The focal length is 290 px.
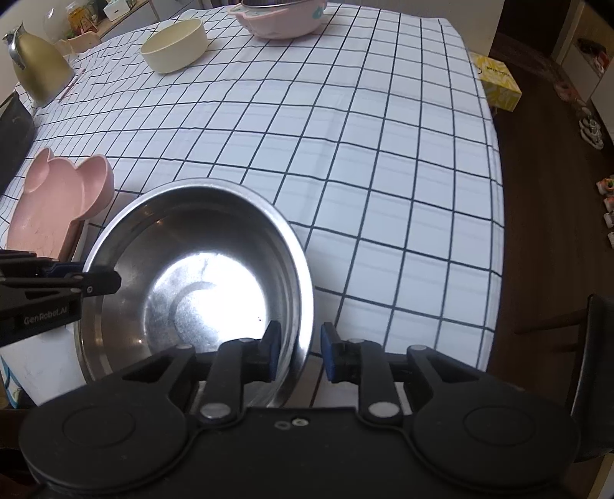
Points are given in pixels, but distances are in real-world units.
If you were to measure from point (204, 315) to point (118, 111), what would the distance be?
388 mm

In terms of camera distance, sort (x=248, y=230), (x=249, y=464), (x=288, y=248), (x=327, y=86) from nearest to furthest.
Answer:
(x=249, y=464), (x=288, y=248), (x=248, y=230), (x=327, y=86)

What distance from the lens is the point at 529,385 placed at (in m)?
0.72

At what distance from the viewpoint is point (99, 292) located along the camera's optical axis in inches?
5.90

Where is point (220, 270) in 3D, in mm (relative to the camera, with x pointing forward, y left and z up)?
(188, 54, -6)

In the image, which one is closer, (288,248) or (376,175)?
(288,248)

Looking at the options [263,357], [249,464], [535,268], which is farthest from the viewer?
[535,268]

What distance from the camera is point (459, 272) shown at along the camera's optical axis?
0.666 ft

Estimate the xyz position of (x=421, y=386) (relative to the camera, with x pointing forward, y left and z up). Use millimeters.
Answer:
(71, -34, -36)

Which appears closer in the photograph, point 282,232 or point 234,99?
point 282,232

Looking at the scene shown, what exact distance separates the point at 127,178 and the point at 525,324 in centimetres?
121.2

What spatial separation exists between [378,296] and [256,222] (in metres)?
0.10

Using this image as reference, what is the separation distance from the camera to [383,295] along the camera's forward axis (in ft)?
0.68

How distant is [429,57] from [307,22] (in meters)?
0.18

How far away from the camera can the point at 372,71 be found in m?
0.29

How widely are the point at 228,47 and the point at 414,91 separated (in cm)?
29.9

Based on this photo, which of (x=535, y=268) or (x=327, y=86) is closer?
(x=327, y=86)

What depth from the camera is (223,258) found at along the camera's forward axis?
188 millimetres

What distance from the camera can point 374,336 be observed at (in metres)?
0.20

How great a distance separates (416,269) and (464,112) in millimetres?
209

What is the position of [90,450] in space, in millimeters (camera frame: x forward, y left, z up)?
(34, 40, -36)

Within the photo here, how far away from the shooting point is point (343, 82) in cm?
28.9

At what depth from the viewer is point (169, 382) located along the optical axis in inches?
2.56
